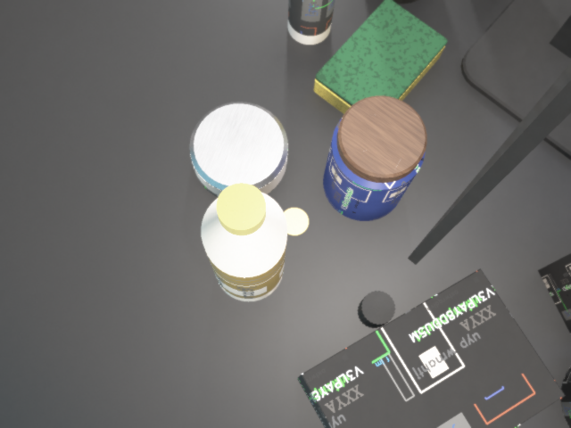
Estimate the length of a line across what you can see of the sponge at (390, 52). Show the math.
True span ≈ 11.3 cm
Edges: (338, 109), (420, 20)
Span in pixels = √((420 − 338)² + (109 − 20)²) = 121 px
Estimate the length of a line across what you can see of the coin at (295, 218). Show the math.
True span ≈ 2.3 cm
Edges: (294, 208), (299, 234)
Span in pixels = √((299 − 294)² + (234 − 208)²) = 26 px
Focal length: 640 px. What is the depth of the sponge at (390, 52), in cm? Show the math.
Depth = focal length × true span / span in pixels = 640 × 11.3 / 121 = 59.8 cm
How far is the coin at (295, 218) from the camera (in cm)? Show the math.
Depth = focal length × true span / span in pixels = 640 × 2.3 / 26 = 56.6 cm
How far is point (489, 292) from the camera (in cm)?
48.3
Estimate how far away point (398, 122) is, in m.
0.477
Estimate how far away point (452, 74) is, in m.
0.614
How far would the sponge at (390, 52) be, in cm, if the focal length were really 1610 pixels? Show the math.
Depth = focal length × true span / span in pixels = 1610 × 11.3 / 121 = 150.4 cm
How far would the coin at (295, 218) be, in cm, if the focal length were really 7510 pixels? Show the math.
Depth = focal length × true span / span in pixels = 7510 × 2.3 / 26 = 664.3 cm
